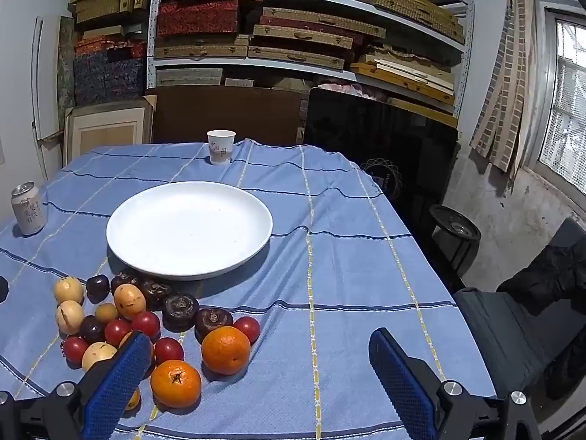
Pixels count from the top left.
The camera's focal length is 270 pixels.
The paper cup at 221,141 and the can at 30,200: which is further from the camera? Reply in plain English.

Of the two, the paper cup at 221,141 and the can at 30,200, the farther is the paper cup.

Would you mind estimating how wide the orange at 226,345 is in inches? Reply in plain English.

In reality, the orange at 226,345 is 1.8 inches wide.

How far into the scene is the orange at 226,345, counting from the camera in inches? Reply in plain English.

The orange at 226,345 has a depth from the camera of 9.3 inches.

